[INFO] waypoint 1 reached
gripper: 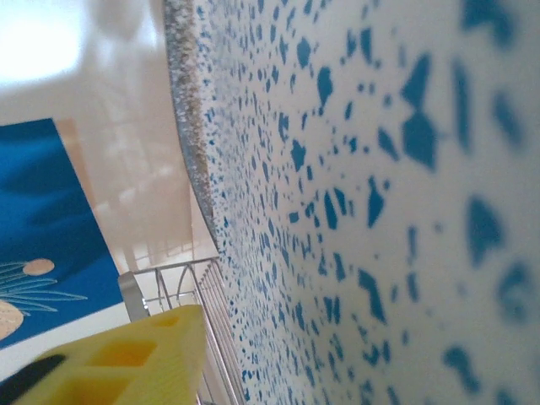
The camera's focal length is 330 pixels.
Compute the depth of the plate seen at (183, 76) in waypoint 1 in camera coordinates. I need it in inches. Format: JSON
{"estimate_in": 8.9}
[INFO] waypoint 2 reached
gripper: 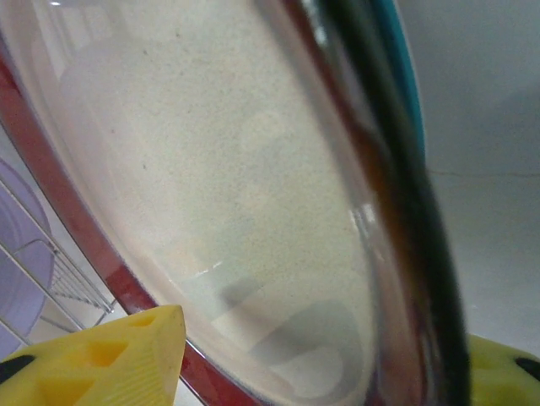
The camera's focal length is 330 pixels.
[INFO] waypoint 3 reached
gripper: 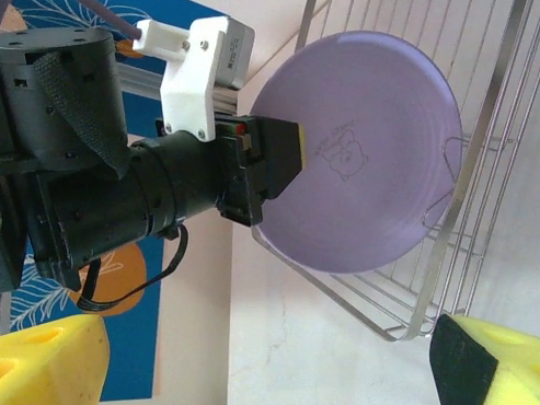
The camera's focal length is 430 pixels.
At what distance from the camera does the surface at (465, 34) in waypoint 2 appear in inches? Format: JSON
{"estimate_in": 2.5}
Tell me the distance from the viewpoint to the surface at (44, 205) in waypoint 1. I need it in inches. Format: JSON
{"estimate_in": 15.0}
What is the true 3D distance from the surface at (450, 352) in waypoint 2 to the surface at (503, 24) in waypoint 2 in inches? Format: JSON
{"estimate_in": 2.6}
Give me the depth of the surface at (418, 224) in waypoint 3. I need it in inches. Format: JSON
{"estimate_in": 14.8}
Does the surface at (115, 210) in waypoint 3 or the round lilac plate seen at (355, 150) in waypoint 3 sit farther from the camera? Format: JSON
{"estimate": "round lilac plate seen at (355, 150) in waypoint 3"}
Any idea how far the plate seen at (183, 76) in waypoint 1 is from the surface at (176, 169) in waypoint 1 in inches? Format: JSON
{"estimate_in": 8.8}
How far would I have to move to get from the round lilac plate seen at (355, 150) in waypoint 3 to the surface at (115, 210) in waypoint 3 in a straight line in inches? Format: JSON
{"estimate_in": 8.3}
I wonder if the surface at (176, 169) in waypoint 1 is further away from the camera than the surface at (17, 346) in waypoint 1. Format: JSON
{"estimate": false}
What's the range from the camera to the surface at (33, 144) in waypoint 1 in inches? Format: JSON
{"estimate_in": 12.7}
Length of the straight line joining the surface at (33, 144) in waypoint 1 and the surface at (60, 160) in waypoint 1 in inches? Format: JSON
{"estimate_in": 1.2}
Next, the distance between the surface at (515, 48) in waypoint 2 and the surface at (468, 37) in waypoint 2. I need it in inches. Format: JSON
{"estimate_in": 0.3}
